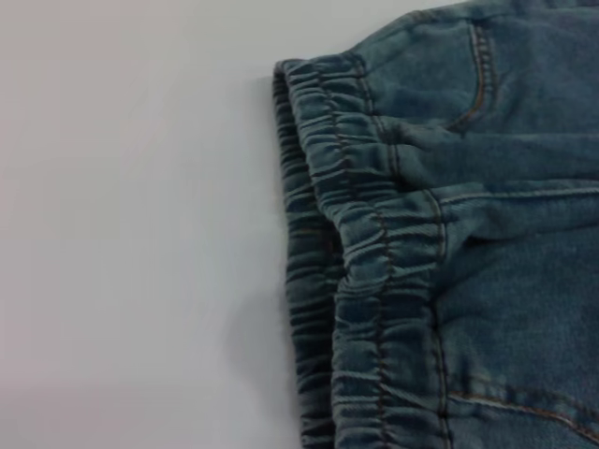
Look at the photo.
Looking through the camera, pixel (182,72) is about 36.3 centimeters away.
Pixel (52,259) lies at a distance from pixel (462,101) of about 25.1 centimeters.
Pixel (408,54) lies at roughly 36.3 centimeters from the camera.
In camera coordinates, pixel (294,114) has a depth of 33.0 centimeters.
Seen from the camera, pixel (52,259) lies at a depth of 29.4 centimeters.
